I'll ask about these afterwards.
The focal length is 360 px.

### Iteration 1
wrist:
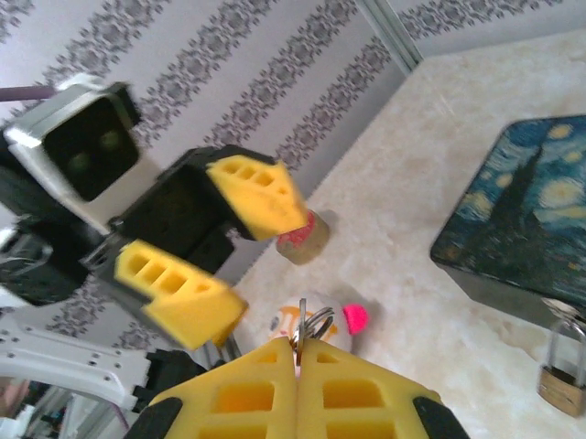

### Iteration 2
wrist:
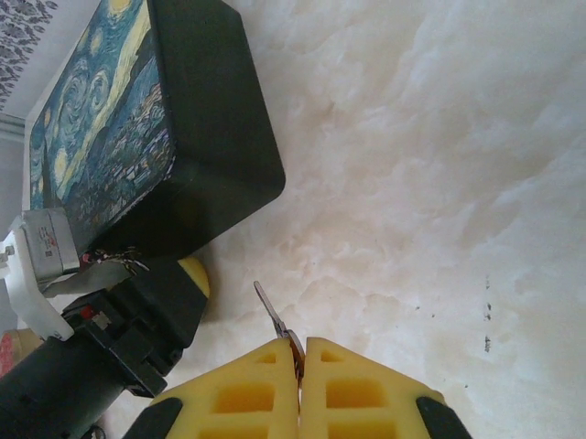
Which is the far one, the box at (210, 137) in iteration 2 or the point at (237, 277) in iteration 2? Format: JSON {"estimate": "point at (237, 277) in iteration 2"}
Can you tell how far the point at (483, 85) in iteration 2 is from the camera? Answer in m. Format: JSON {"estimate_m": 0.166}
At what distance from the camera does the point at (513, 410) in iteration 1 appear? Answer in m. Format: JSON {"estimate_m": 0.300}
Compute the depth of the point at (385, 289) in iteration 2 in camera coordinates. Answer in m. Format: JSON {"estimate_m": 0.189}
